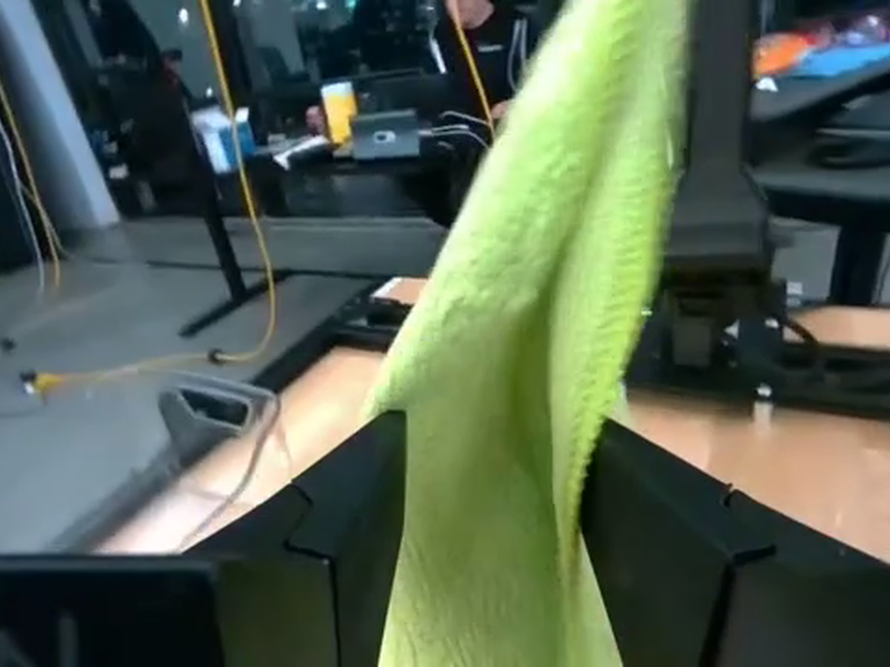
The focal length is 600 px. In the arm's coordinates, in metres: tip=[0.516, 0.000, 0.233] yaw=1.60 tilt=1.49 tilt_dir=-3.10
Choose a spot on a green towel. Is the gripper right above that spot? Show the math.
Green towel: at (536, 352)
Going straight down, the gripper lands at: (494, 443)
Offset right in the image: about 0.008 m
Offset up in the image: about 0.003 m
Image right, in the arm's axes = (cos(yaw), sin(yaw)) = (cos(1.60), sin(1.60)) = (-0.029, 1.000)
Image up, in the arm's axes = (-sin(yaw), cos(yaw)) = (-1.000, -0.029)
Move = offset right * image right + offset up * image up = 0.008 * (-0.029, 1.000) + 0.003 * (-1.000, -0.029) = (-0.003, 0.008) m
Target = tip + move = (0.516, 0.000) + (-0.003, 0.008) = (0.513, 0.008) m
Length of the move = sqrt((-0.003)^2 + 0.008^2) = 0.009 m
Lined up (within 0.02 m)? 0.009 < 0.02, so yes
